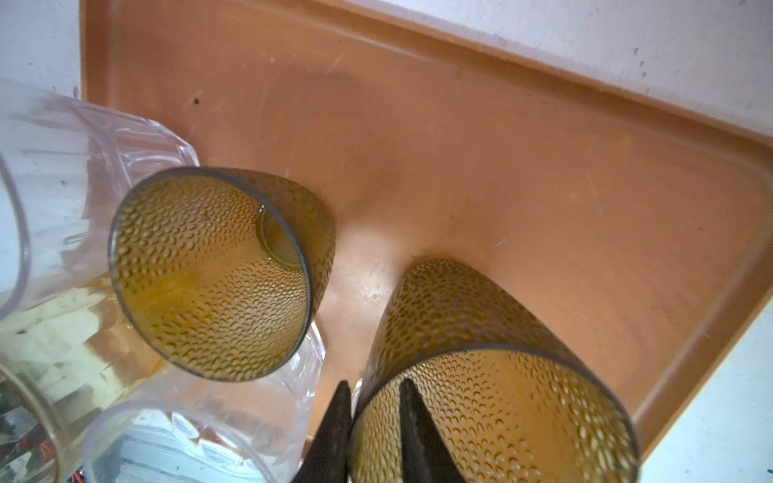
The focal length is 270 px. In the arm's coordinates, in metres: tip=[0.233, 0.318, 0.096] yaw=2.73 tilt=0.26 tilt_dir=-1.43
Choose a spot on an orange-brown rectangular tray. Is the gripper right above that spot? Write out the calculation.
Orange-brown rectangular tray: pixel (471, 155)
Going straight down, the gripper lands at: (386, 293)
Error right in the image ~ 0.046 m
Error up in the image ~ 0.078 m
Image right, in the arm's axes = (cos(yaw), sin(yaw)) = (cos(2.73), sin(2.73)) = (-0.916, 0.400)
Image up, in the arm's axes = (-sin(yaw), cos(yaw)) = (-0.400, -0.916)
Move = error right * image right + error up * image up = 0.046 * (-0.916, 0.400) + 0.078 * (-0.400, -0.916) = (-0.073, -0.053) m
Goal = tip + move = (0.233, 0.318) + (-0.073, -0.053) = (0.160, 0.265) m
Length of the move = sqrt((-0.073)**2 + (-0.053)**2) = 0.090 m
Lined up (within 0.02 m)? 0.090 >= 0.02, so no
